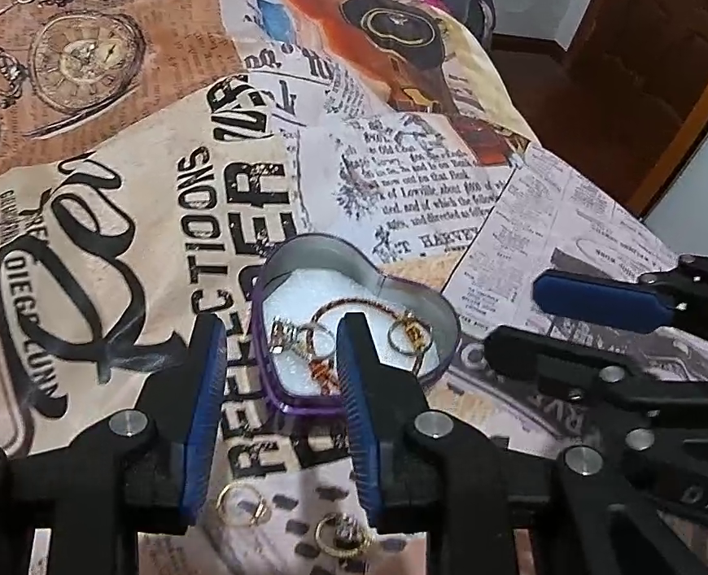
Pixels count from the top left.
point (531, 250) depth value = 0.331 metres.
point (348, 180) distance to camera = 0.329 metres.
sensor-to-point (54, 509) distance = 0.063 metres.
